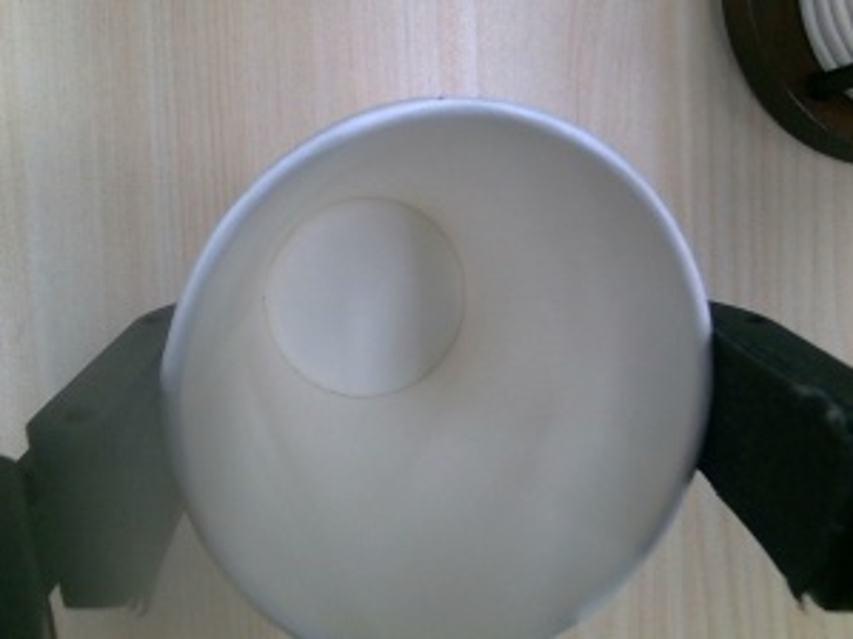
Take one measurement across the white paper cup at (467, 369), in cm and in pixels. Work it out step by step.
Physical size ≈ 7.0 cm
Endpoints: (166, 369), (706, 369)
Apparent size = 706 − 166 = 540 px
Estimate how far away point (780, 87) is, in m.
0.173
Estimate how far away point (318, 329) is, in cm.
16.0
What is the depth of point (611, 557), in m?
0.084
